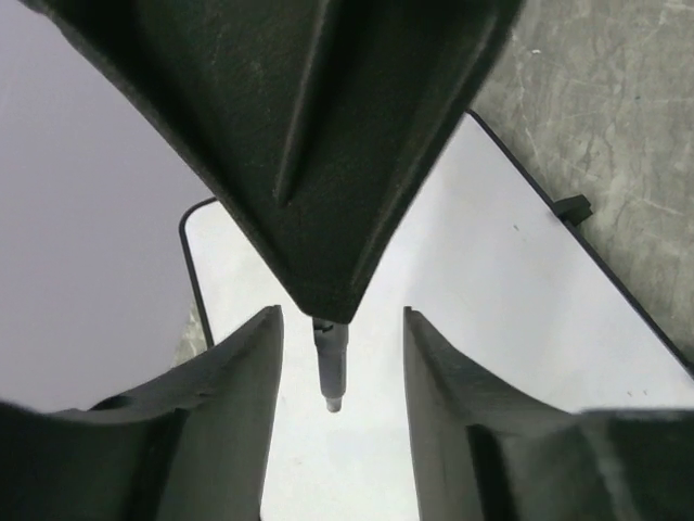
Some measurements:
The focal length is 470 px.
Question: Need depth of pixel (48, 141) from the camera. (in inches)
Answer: 21.6 inches.

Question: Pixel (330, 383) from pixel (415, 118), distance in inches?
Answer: My estimate is 3.5 inches.

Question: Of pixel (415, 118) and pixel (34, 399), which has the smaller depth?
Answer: Pixel (415, 118) sits closer.

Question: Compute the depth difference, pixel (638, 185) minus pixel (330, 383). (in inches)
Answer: Roughly 9.0 inches.

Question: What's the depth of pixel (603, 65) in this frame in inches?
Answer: I'd say 16.2 inches.

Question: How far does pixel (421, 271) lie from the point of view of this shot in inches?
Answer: It's roughly 14.4 inches from the lens.

